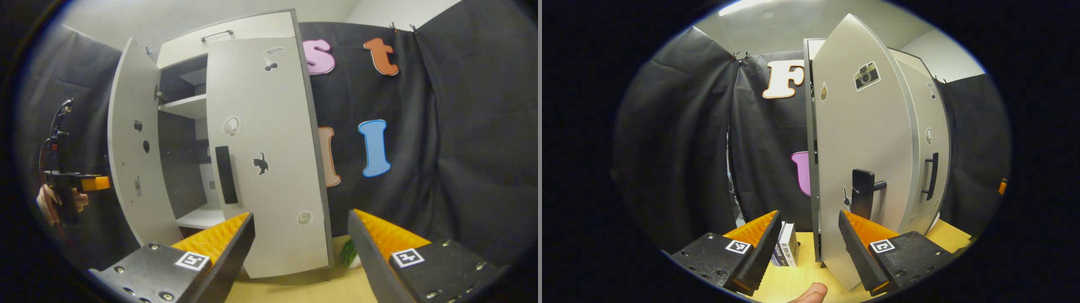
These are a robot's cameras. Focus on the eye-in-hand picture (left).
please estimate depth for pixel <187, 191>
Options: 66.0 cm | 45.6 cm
66.0 cm
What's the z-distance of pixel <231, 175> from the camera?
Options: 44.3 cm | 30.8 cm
44.3 cm
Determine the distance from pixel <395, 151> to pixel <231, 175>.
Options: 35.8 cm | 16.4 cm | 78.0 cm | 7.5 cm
78.0 cm
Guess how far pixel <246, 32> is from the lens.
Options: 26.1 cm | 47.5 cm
47.5 cm
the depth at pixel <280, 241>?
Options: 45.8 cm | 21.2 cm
45.8 cm
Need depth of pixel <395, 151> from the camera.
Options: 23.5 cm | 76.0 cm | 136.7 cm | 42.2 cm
76.0 cm
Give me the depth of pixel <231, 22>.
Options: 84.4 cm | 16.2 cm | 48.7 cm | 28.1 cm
48.7 cm
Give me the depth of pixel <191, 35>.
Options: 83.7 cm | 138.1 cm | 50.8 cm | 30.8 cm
50.8 cm
